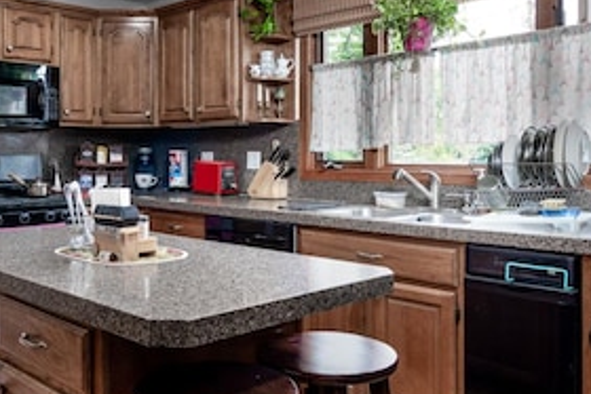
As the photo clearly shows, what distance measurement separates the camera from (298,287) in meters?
1.42

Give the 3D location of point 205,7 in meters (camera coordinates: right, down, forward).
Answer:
(-0.59, -1.24, 3.90)

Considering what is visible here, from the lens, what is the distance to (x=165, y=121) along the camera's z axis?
4.25m

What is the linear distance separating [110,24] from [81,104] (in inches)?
24.1

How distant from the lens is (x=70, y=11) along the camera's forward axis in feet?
13.2

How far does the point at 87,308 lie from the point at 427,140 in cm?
234

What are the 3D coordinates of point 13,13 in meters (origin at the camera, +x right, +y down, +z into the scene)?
(-1.82, -1.18, 3.74)

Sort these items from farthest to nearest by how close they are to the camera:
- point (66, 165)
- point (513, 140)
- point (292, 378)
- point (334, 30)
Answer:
point (66, 165), point (334, 30), point (513, 140), point (292, 378)

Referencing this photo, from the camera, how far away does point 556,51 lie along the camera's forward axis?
2803 mm

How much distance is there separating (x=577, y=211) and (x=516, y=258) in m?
0.57

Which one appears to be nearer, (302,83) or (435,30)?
(435,30)

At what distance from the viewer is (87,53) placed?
4.16m

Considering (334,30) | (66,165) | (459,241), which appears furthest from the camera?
(66,165)

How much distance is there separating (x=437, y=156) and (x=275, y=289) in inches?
82.3

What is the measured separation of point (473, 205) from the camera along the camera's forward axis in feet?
10.0

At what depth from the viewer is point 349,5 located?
11.4ft

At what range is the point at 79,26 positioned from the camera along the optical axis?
4.09 metres

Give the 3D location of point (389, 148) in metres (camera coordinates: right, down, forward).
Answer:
(0.51, -0.28, 3.52)

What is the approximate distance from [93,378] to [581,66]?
2.35 m

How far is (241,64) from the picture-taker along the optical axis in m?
3.73

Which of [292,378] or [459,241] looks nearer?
[292,378]

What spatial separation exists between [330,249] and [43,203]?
6.02 feet

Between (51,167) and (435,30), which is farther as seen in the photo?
(51,167)
